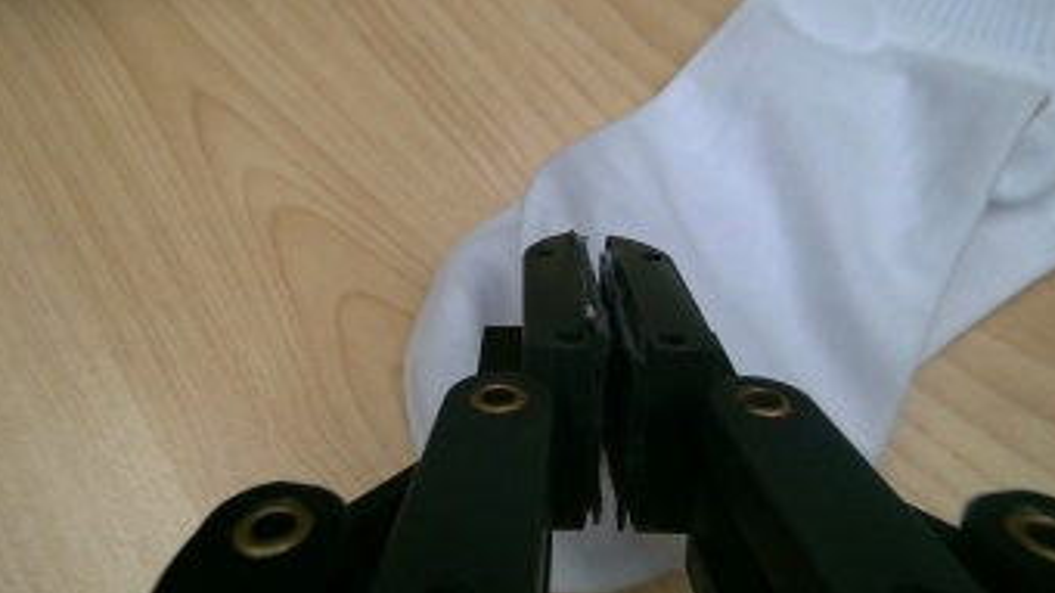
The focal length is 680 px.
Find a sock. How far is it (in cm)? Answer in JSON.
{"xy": [873, 166], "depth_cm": 16.4}
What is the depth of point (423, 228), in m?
0.160
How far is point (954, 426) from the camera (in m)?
0.140
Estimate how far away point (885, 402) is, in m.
0.129
